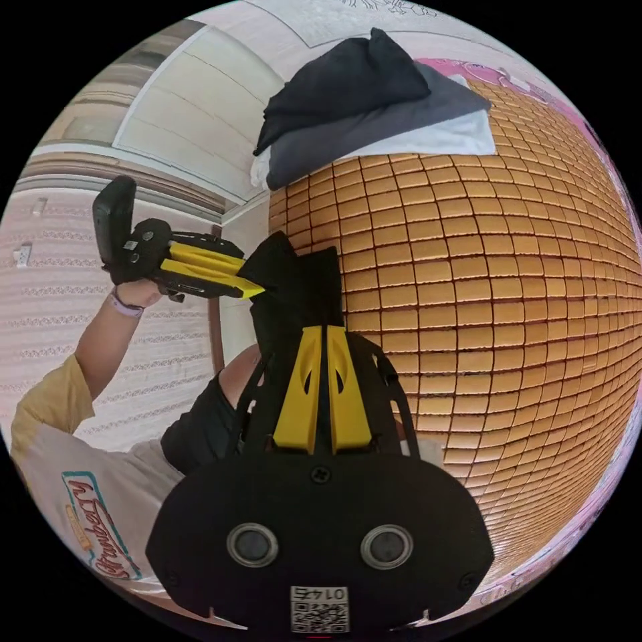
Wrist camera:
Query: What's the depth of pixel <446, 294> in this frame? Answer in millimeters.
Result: 189 millimetres
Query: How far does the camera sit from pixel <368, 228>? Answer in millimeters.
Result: 224 millimetres
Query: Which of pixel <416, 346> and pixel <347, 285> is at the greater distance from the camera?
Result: Pixel <347, 285>
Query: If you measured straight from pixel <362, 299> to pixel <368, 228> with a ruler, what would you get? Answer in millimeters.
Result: 95 millimetres
